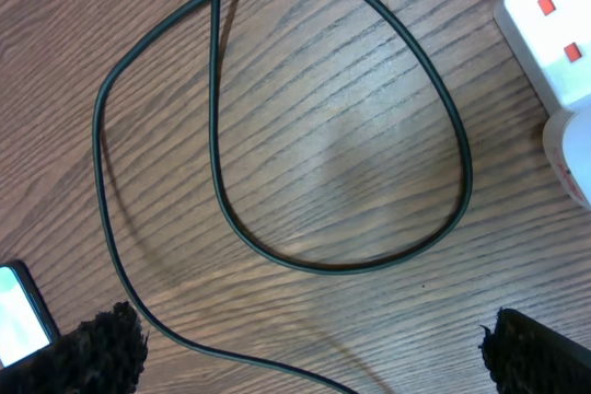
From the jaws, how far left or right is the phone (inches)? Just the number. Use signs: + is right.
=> -10.4
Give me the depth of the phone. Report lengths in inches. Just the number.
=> 11.9
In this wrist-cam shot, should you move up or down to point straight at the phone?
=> down
